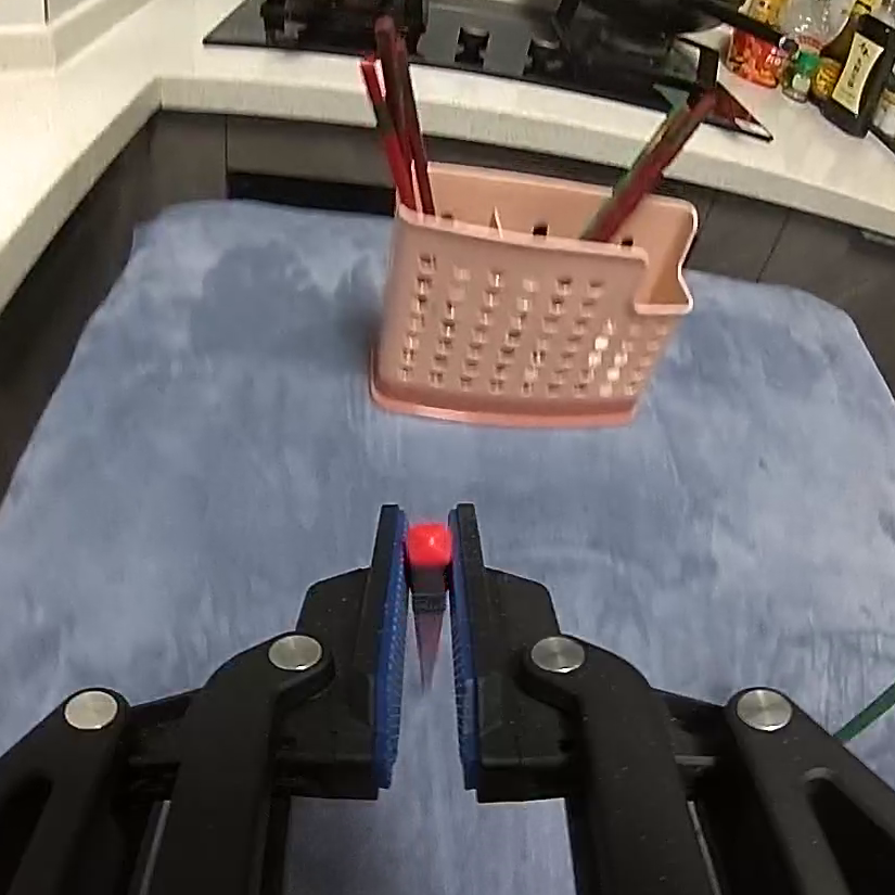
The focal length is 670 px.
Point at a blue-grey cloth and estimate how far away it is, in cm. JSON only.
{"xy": [211, 460], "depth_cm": 37.9}
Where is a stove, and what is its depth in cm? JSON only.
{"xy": [307, 10], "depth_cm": 82.1}
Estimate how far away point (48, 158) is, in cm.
48.7
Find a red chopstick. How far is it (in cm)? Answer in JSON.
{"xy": [368, 63], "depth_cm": 27.8}
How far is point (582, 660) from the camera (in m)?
0.073
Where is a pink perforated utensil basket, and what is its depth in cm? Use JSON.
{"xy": [519, 323], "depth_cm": 37.9}
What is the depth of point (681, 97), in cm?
84.3
